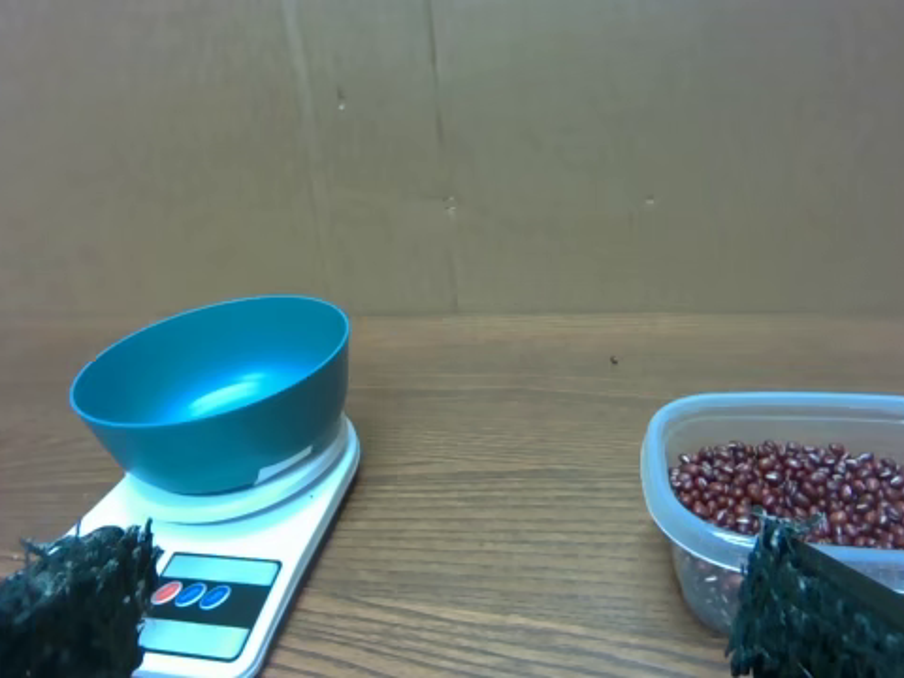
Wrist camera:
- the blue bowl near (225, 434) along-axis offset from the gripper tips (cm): 19
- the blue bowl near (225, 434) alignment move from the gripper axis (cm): 12 to the left, 11 down
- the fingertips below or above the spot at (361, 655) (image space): above
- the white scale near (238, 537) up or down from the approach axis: down
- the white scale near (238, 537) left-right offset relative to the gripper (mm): 121 to the left
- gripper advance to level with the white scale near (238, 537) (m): 0.19
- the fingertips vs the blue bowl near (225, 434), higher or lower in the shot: lower
